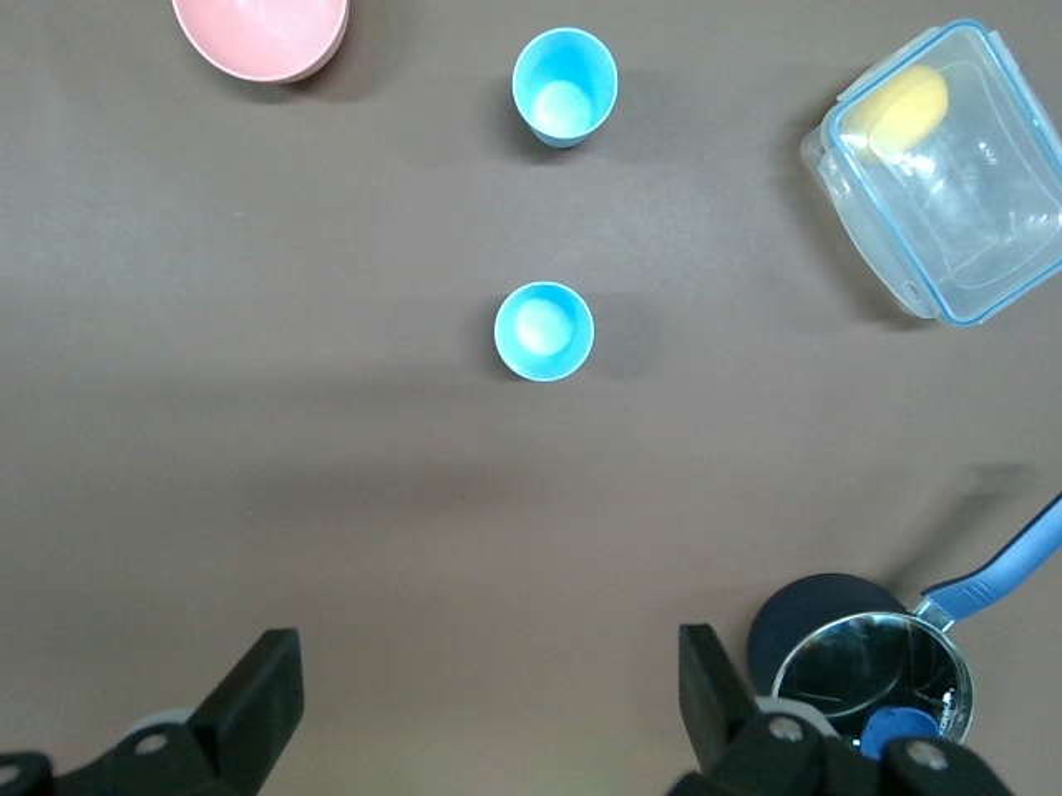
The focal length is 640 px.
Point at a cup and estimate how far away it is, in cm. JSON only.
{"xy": [566, 78], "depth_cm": 53.0}
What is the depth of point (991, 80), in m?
0.486
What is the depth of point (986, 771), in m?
0.093
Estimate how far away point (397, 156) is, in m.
0.553
